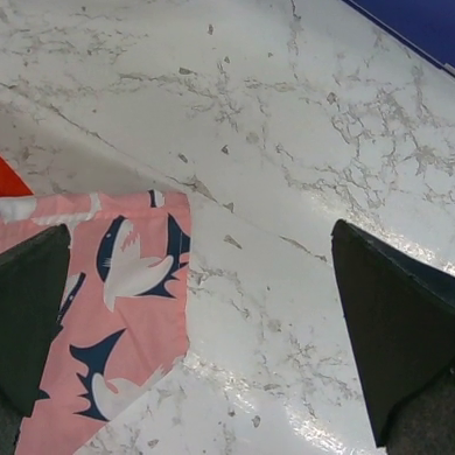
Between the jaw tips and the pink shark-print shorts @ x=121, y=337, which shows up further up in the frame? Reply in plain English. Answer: The jaw tips are further up in the frame.
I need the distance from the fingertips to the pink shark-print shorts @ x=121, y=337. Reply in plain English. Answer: roughly 33.8 centimeters
